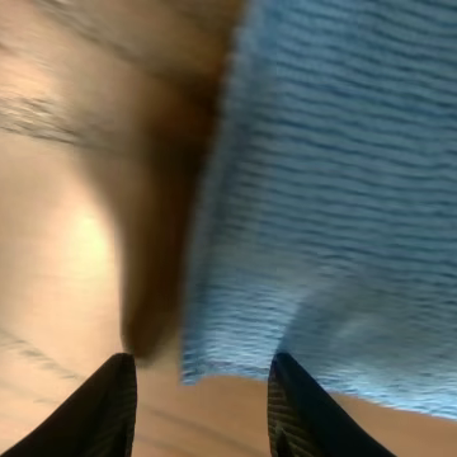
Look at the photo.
### In the gripper frame, where vertically is the blue cloth @ 396,249 compared with the gripper's line of pointing?
[A] down: 0.035 m
[B] up: 0.035 m
[B]

### L/R offset to the blue cloth @ 396,249 from the tips?
[A] right: 0.038 m
[B] left: 0.038 m
[A]

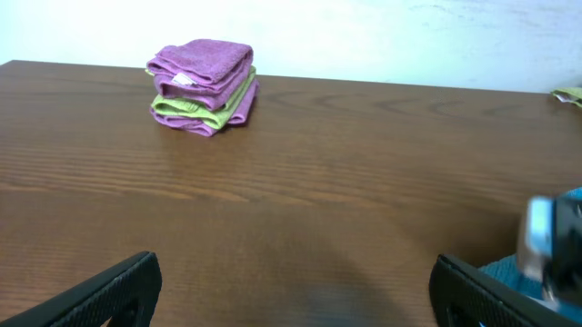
### In the gripper frame, where vertically is the magenta cloth @ 213,60 compared with the gripper's line of pointing?
[A] up: 0.023 m
[B] down: 0.023 m
[A]

### L/R offset to the white label @ 180,80 from the tips?
[A] left: 0.137 m
[B] right: 0.137 m
[A]

